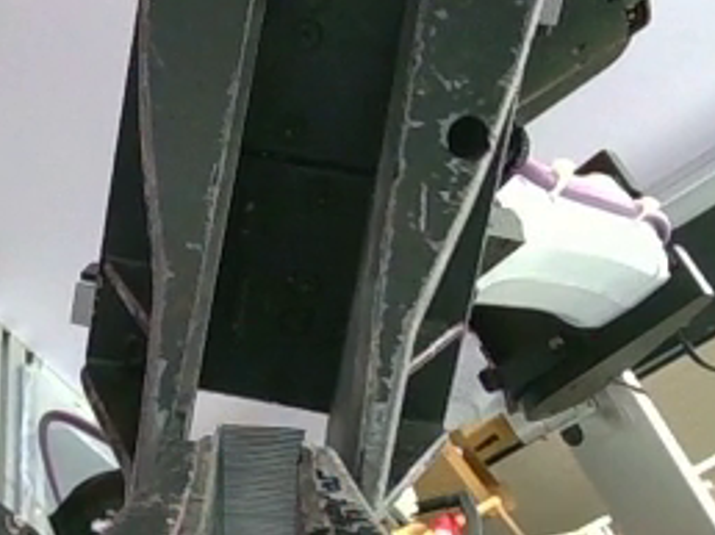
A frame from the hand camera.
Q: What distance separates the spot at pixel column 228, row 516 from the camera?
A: 15.0 centimetres.
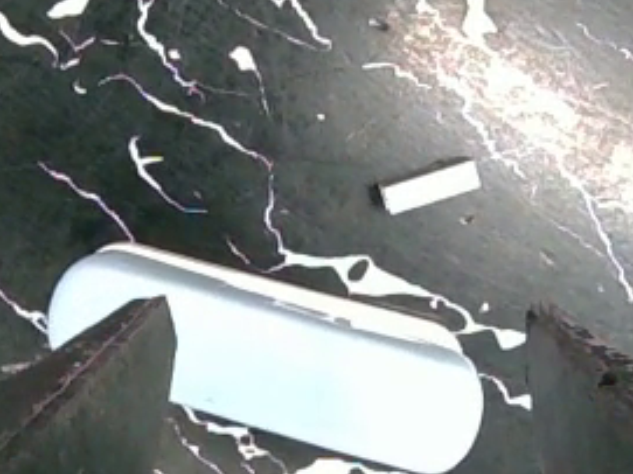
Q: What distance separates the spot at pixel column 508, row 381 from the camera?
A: 26.1 centimetres.
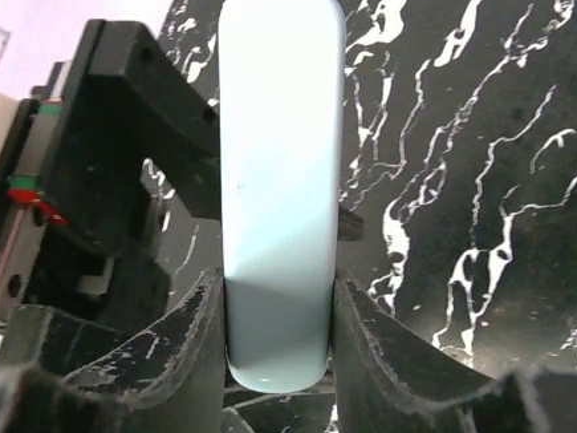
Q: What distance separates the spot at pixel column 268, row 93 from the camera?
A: 11.3 centimetres.
